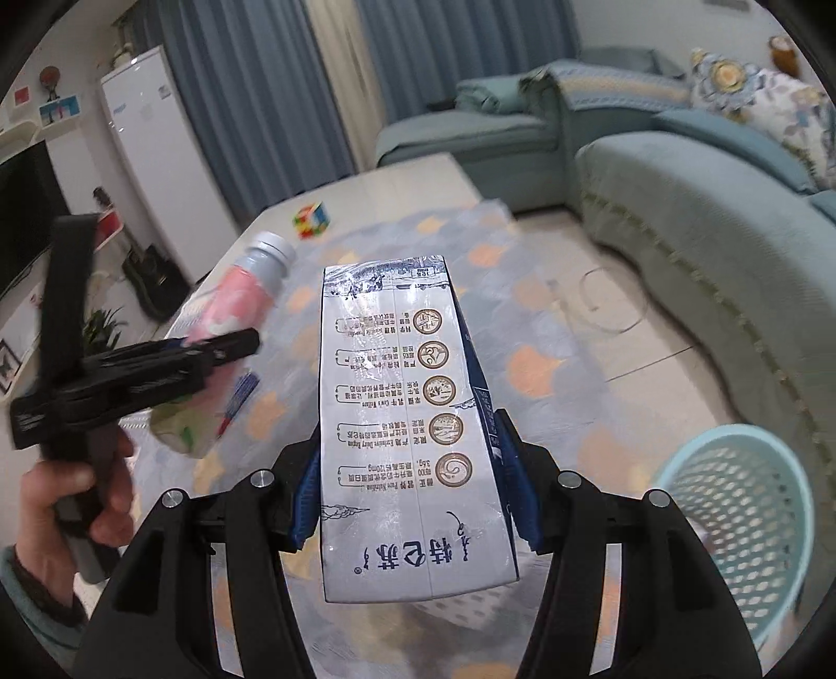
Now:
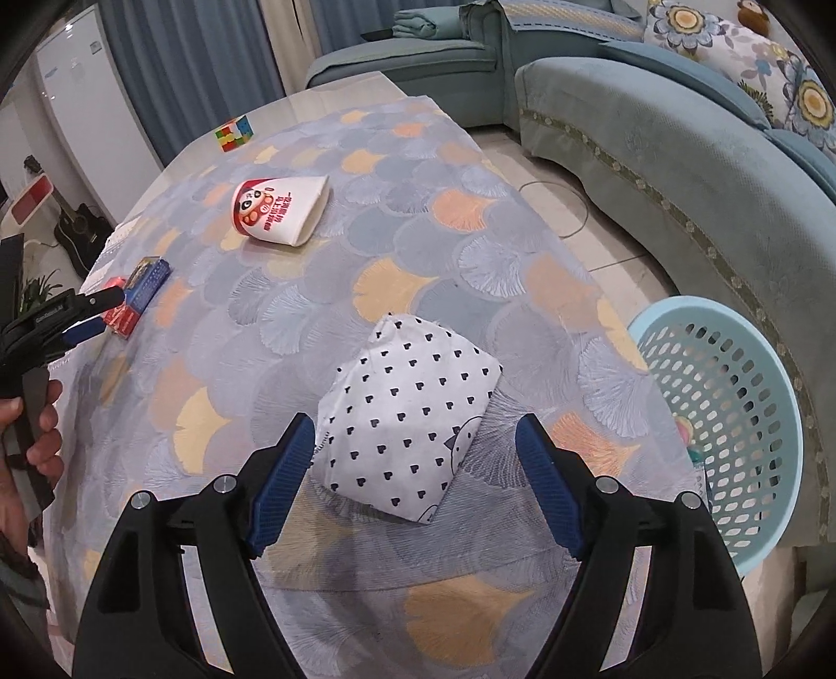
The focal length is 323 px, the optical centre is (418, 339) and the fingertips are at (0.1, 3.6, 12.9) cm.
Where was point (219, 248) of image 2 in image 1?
[309, 368]
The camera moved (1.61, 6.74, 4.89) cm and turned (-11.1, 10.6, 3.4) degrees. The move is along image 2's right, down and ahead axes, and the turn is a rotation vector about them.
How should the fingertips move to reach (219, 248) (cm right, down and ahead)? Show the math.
Match in image 1: (309, 368)
Lens distortion: too large to triangulate
Depth ≈ 25.8 cm
Right of the camera ≈ -19.1 cm
Down from the camera ≈ -8.7 cm
Offset = (right, down, depth) - fingertips = (-19.1, -8.7, 25.8) - (0.1, 3.6, 12.9) = (-19.2, -12.3, 12.9) cm
Would the fingertips close on that exact spot? no
